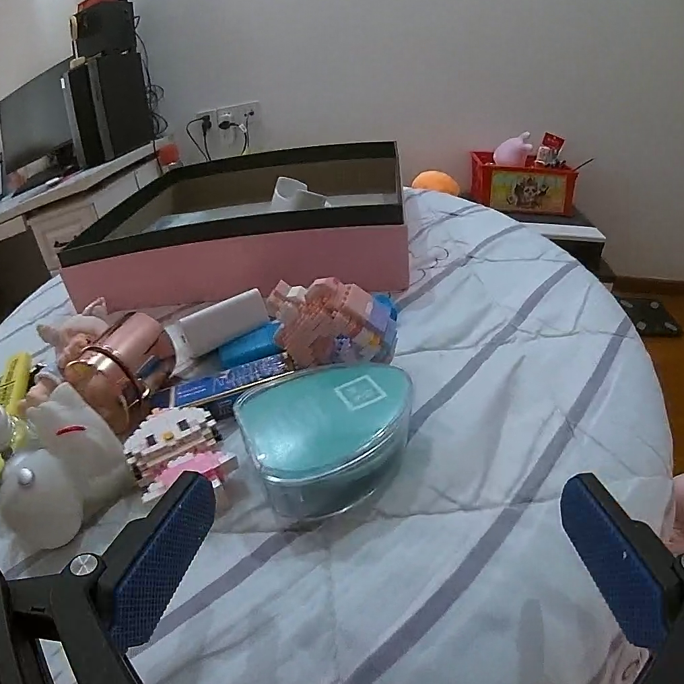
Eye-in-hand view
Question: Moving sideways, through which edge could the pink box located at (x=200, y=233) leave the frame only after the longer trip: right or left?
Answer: Right.

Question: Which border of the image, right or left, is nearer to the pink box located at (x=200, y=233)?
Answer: Left.

